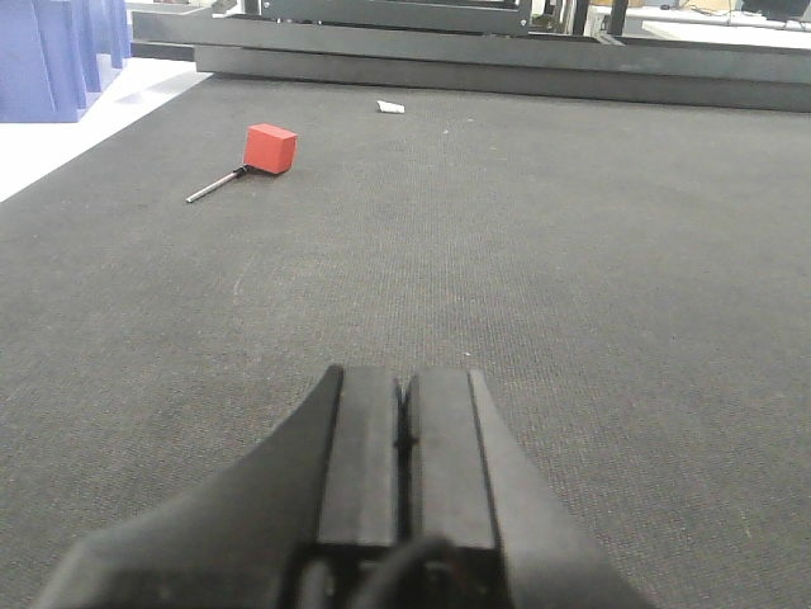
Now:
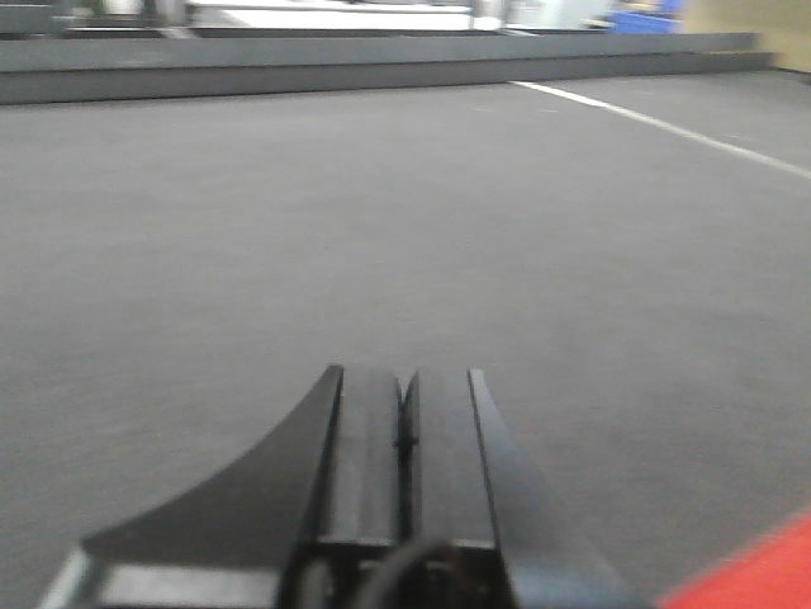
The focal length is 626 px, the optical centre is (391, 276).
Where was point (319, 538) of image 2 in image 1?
on the gripper
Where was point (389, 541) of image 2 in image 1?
moved
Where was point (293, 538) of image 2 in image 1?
on the gripper
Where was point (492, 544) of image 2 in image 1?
on the gripper
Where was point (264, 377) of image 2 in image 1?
[464, 364]
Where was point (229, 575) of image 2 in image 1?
on the gripper
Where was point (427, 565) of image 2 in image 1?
on the gripper
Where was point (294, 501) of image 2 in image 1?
on the gripper
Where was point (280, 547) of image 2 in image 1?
on the gripper
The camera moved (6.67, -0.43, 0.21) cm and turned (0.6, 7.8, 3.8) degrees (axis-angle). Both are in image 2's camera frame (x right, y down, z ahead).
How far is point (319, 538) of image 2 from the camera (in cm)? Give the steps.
Same point in image 1: it moves with the camera, so can't triangulate
Depth by eye ≈ 8.0 cm
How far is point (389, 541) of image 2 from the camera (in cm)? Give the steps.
Same point in image 1: it moved, so can't triangulate
Depth by eye ≈ 8.1 cm
